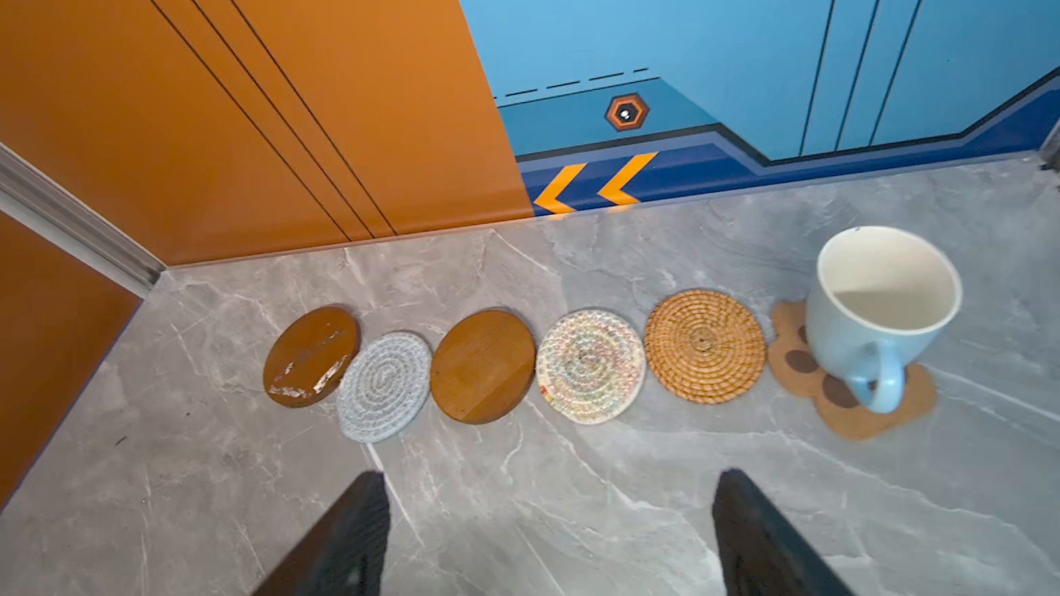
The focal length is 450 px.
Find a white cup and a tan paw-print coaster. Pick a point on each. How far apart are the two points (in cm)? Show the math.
White cup: pixel (885, 295), depth: about 36.2 cm
Tan paw-print coaster: pixel (796, 369), depth: about 38.8 cm
Gap in the image plane: about 8.5 cm
Depth gap = 38.8 - 36.2 = 2.6 cm
Total distance = sqrt(gap in the image plane^2 + depth gap^2) = sqrt(8.5^2 + 2.6^2) = 8.9 cm
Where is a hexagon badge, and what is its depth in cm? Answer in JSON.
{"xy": [629, 107], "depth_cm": 48.0}
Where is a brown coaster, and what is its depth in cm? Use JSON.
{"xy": [314, 349], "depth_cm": 50.9}
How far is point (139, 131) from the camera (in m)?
0.522
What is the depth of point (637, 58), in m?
0.440
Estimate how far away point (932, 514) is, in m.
0.316
